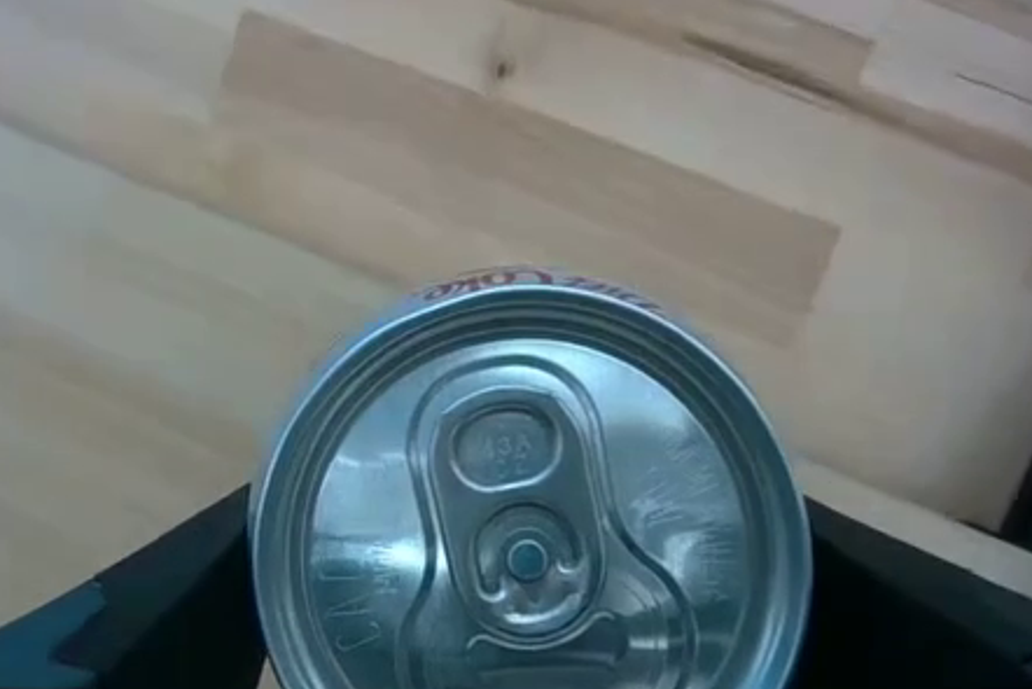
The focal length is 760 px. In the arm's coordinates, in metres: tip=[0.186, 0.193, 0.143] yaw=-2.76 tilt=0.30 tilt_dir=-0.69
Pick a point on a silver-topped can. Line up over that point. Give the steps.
Silver-topped can: pixel (533, 538)
Spot straight below the gripper: (522, 526)
Gap right in the picture ≈ 0.002 m
Gap up in the picture ≈ 0.003 m
Picture right, in the arm's axes = (cos(yaw), sin(yaw)) = (cos(-2.76), sin(-2.76)) = (-0.928, -0.372)
Picture up, in the arm's axes = (-sin(yaw), cos(yaw)) = (0.372, -0.928)
Move = gap right * picture right + gap up * picture up = 0.002 * (-0.928, -0.372) + 0.003 * (0.372, -0.928) = (-0.001, -0.004) m
Target = tip + move = (0.186, 0.193) + (-0.001, -0.004) = (0.185, 0.189) m
Distance to move = sqrt((-0.001)^2 + (-0.004)^2) = 0.004 m
Lined up to begin with (within 0.02 m)? 0.004 < 0.02, so yes
